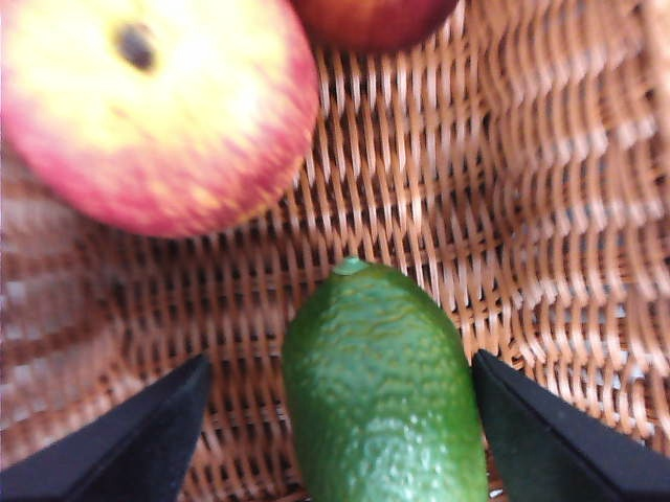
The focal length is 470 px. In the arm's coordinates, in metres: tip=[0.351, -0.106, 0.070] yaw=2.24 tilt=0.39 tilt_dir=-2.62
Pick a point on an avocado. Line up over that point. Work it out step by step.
Avocado: pixel (382, 392)
Spot straight below the gripper: (346, 365)
Error right in the picture: about 0.007 m
Error up in the picture: about -0.003 m
Picture right, in the arm's axes = (cos(yaw), sin(yaw)) = (cos(2.24), sin(2.24)) = (-0.620, 0.784)
Picture up, in the arm's axes = (-sin(yaw), cos(yaw)) = (-0.784, -0.620)
Move = error right * picture right + error up * picture up = 0.007 * (-0.620, 0.784) + (-0.003) * (-0.784, -0.620) = (-0.002, 0.007) m
New position = tip + move = (0.351, -0.106) + (-0.002, 0.007) = (0.349, -0.099) m
Length of the move = sqrt((-0.002)^2 + 0.007^2) = 0.007 m
Lined up already (within 0.02 m)? 0.007 < 0.02, so yes
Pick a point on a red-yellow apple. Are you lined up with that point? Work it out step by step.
Red-yellow apple: pixel (158, 105)
Spot straight below the gripper: (346, 365)
Error right in the picture: about -0.038 m
Error up in the picture: about 0.057 m
Picture right, in the arm's axes = (cos(yaw), sin(yaw)) = (cos(2.24), sin(2.24)) = (-0.620, 0.784)
Picture up, in the arm's axes = (-sin(yaw), cos(yaw)) = (-0.784, -0.620)
Move = error right * picture right + error up * picture up = -0.038 * (-0.620, 0.784) + 0.057 * (-0.784, -0.620) = (-0.021, -0.065) m
New position = tip + move = (0.351, -0.106) + (-0.021, -0.065) = (0.330, -0.171) m
Length of the move = sqrt((-0.021)^2 + (-0.065)^2) = 0.068 m
Lined up (within 0.02 m)? 0.068 >= 0.02, so no
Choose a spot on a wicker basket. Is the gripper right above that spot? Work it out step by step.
Wicker basket: pixel (544, 209)
Spot straight below the gripper: (346, 365)
Error right in the picture: about 0.063 m
Error up in the picture: about 0.043 m
Picture right, in the arm's axes = (cos(yaw), sin(yaw)) = (cos(2.24), sin(2.24)) = (-0.620, 0.784)
Picture up, in the arm's axes = (-sin(yaw), cos(yaw)) = (-0.784, -0.620)
Move = error right * picture right + error up * picture up = 0.063 * (-0.620, 0.784) + 0.043 * (-0.784, -0.620) = (-0.073, 0.023) m
New position = tip + move = (0.351, -0.106) + (-0.073, 0.023) = (0.278, -0.083) m
Length of the move = sqrt((-0.073)^2 + 0.023^2) = 0.077 m
Lined up (within 0.02 m)? 0.077 >= 0.02, so no
